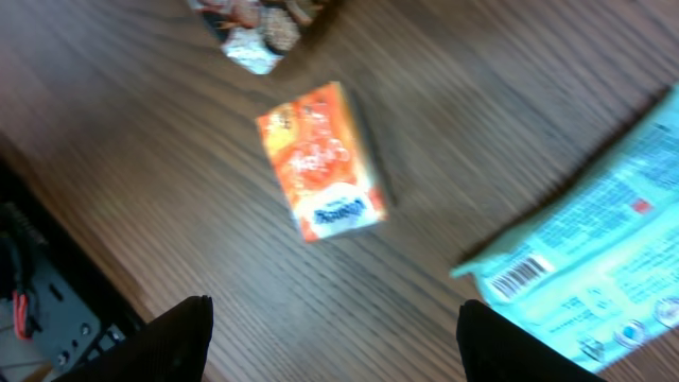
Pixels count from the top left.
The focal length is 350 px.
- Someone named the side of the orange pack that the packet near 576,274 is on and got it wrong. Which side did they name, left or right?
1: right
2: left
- 2: left
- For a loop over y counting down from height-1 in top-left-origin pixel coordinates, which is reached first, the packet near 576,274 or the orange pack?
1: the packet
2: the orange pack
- 1: the packet
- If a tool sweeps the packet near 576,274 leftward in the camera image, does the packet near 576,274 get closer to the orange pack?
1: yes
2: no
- 1: yes
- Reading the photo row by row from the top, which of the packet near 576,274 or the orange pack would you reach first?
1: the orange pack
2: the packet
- 1: the orange pack
